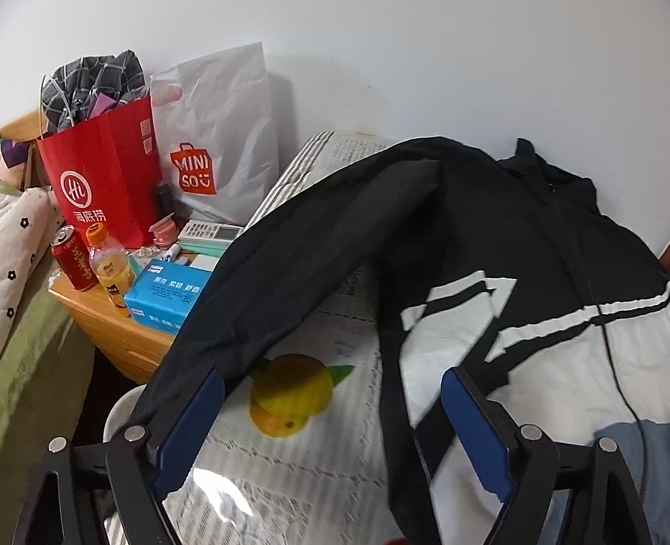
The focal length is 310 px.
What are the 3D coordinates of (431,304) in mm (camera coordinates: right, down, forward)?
(76, 25, 232)

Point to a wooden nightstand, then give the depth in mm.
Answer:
(115, 325), 391 mm

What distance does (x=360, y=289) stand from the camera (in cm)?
25.7

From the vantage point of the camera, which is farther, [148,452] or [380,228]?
[380,228]

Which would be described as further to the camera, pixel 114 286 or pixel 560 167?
pixel 560 167

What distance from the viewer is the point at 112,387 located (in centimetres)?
61.2

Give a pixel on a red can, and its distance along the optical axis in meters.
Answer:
[73,258], 0.369 meters

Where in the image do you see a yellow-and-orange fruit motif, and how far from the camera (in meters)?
(288, 402), 0.184 meters

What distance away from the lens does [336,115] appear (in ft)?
1.607

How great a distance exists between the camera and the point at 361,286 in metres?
0.260

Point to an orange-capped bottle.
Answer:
(110, 265)

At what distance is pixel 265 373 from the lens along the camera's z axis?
0.196 metres

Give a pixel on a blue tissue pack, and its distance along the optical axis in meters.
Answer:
(167,295), 0.360 meters

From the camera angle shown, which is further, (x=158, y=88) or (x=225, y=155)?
(x=225, y=155)

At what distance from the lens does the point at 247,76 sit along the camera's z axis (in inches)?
15.35

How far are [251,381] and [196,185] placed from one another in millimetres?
414

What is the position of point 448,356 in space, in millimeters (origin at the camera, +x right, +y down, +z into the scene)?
(74, 54, 183)

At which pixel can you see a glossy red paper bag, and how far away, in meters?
(100, 181), 0.381 meters

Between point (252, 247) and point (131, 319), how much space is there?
0.905 feet

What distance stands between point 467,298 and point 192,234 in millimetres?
459

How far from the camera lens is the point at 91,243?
0.984ft

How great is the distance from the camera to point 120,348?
47.1 cm

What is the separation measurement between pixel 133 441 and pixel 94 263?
0.377 m
